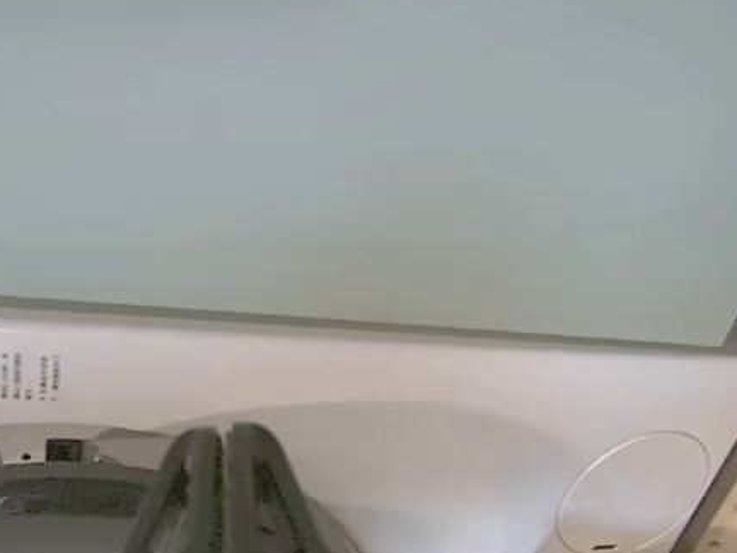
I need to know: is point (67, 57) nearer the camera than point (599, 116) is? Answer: yep
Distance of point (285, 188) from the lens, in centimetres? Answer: 40.5 cm
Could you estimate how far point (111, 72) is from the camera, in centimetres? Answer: 35.7 cm
